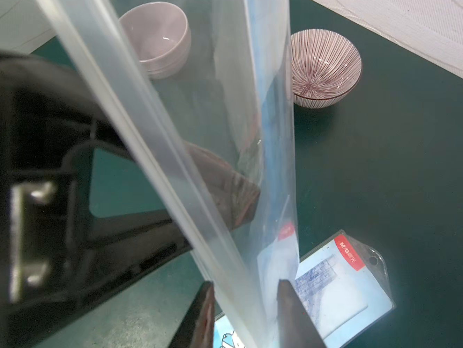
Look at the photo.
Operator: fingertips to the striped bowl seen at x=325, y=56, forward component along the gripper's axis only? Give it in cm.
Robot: 31.4 cm
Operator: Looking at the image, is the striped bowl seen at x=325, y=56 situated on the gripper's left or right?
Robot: right
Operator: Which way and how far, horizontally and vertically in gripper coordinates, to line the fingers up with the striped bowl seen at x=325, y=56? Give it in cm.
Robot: right by 11.9 cm, up by 6.1 cm
